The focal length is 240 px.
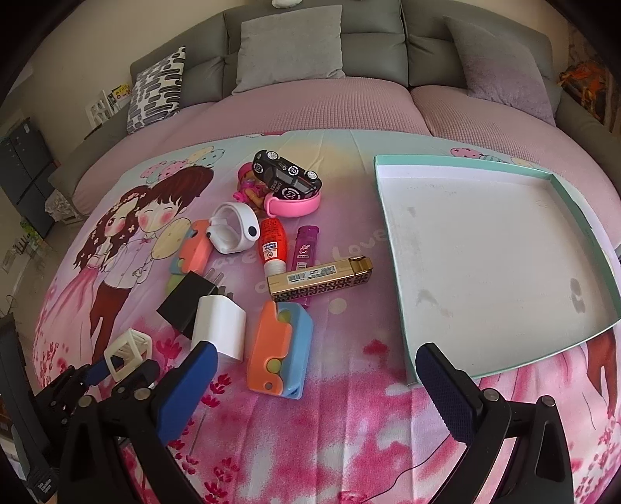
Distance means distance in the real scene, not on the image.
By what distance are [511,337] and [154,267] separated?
1.214ft

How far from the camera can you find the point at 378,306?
180 mm

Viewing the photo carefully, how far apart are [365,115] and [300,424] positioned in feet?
1.671

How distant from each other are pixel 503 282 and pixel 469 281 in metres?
0.037

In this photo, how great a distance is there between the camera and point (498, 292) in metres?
0.161

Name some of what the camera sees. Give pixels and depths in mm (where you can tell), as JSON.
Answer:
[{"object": "black toy car", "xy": [287, 180], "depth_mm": 210}, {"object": "teal-rimmed tray", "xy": [491, 265], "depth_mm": 175}, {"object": "pink band", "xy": [295, 206]}, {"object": "purple lighter", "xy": [305, 246], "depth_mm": 212}, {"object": "red glue bottle", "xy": [274, 244], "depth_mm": 210}, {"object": "gold box", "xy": [320, 279], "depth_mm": 174}]

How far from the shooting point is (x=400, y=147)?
29.5 cm

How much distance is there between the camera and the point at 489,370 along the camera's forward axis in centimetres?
13.4

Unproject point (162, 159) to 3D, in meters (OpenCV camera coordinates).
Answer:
(-0.341, -0.256, 0.411)

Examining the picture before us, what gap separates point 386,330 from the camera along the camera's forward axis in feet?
0.554

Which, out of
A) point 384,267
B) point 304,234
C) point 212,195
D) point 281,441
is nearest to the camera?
point 281,441

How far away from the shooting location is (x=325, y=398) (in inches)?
5.81

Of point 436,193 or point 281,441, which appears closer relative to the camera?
point 281,441

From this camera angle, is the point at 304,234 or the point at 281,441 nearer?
the point at 281,441

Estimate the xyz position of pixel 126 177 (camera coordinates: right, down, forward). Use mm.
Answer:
(-469, -241, 419)

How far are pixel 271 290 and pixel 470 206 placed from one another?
0.735ft

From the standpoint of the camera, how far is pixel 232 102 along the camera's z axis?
1.896 ft

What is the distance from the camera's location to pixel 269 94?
1.786ft
